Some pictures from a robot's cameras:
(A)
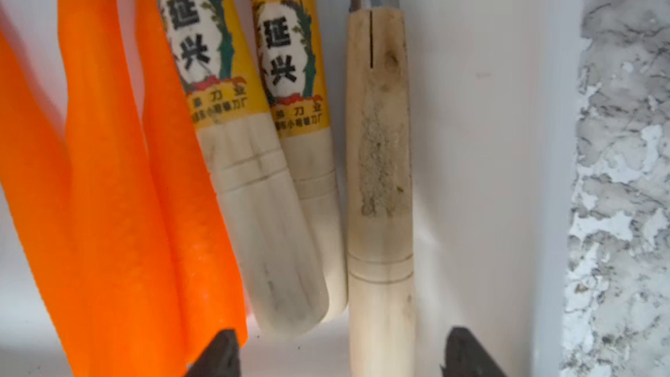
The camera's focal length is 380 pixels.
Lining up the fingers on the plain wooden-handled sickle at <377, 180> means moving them 1.3 cm to the right and 2.3 cm up.
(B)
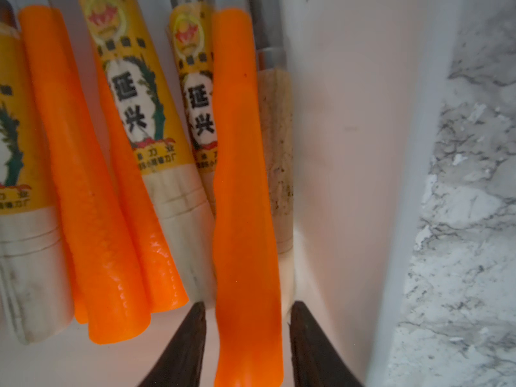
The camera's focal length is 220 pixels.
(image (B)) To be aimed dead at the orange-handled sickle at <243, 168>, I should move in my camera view up.
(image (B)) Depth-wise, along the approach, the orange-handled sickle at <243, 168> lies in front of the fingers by 1.4 cm.
